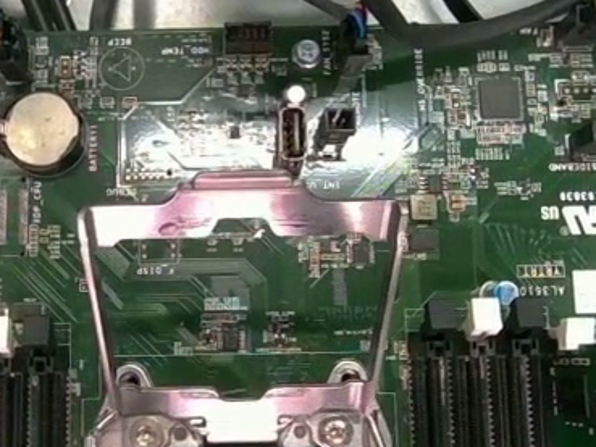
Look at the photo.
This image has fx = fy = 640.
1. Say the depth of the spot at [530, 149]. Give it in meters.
Approximately 0.183m
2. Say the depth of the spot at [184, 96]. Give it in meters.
Approximately 0.176m
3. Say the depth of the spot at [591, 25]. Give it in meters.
Approximately 0.179m
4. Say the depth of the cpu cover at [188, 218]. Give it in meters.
Approximately 0.124m
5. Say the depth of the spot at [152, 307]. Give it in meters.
Approximately 0.162m
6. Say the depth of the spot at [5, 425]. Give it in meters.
Approximately 0.149m
